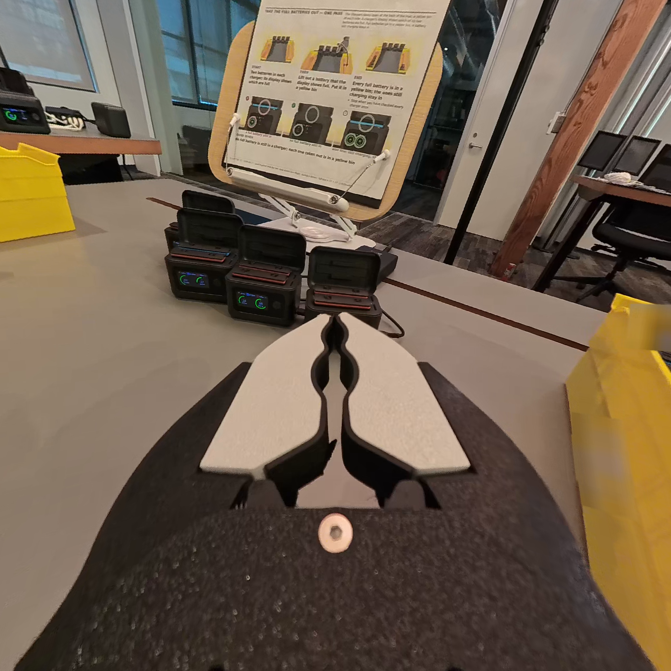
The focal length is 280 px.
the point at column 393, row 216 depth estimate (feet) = 12
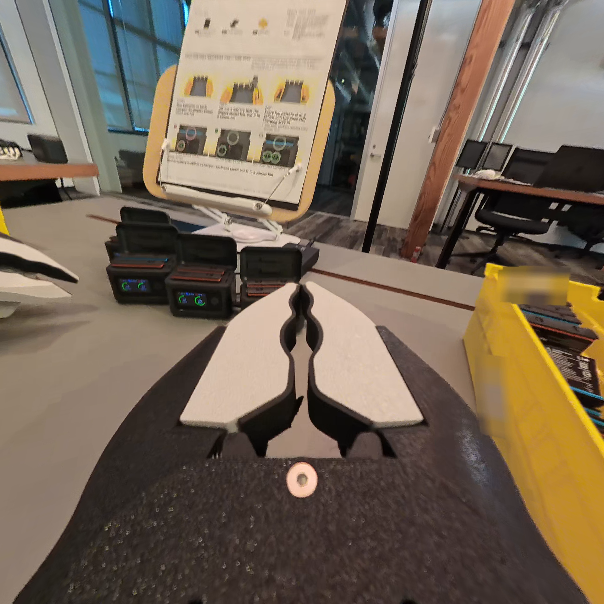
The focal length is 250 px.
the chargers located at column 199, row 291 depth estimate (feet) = 1
